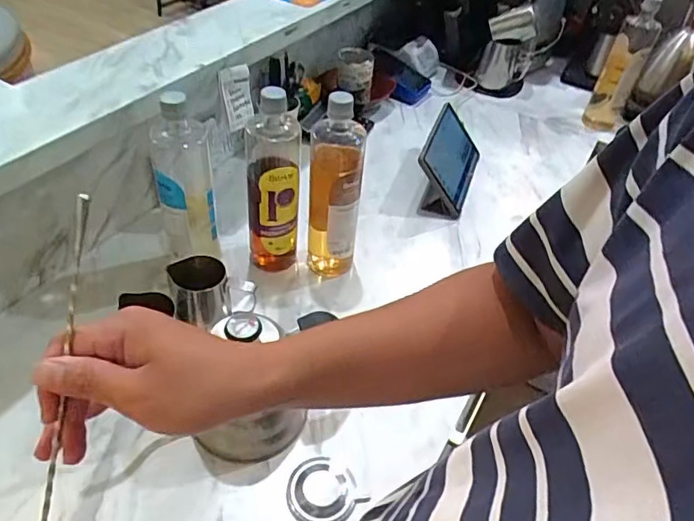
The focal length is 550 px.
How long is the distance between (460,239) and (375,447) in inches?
15.96

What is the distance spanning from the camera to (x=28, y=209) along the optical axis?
641 mm

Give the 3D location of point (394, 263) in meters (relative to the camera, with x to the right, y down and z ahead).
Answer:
(0.075, 0.004, 0.866)

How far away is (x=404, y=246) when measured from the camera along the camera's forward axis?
0.88 m

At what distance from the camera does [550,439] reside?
0.23m

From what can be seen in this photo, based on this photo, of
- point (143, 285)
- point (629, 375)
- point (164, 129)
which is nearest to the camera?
point (629, 375)

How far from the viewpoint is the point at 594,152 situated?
112.5cm

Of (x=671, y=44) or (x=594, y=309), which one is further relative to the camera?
(x=671, y=44)

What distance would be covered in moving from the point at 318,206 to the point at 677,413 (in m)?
0.63

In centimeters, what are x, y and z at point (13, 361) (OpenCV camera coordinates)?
(-39.9, 12.1, 65.6)

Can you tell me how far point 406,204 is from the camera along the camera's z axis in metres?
0.95

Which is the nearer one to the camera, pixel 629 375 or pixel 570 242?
pixel 629 375

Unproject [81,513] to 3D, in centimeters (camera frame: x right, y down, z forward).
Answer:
(-26.4, 25.1, 54.5)

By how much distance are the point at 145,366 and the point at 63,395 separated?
5.3 centimetres

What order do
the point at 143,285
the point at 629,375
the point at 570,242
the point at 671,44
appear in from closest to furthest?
the point at 629,375, the point at 570,242, the point at 143,285, the point at 671,44

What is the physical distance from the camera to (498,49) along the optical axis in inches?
47.33

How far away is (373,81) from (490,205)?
1.235 feet

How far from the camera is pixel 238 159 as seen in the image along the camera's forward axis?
1.02m

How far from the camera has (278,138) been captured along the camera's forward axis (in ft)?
2.23

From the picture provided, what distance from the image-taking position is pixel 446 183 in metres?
0.94

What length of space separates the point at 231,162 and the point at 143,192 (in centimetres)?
22.3

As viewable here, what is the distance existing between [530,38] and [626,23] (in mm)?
206

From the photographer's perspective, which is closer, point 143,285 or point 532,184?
point 143,285
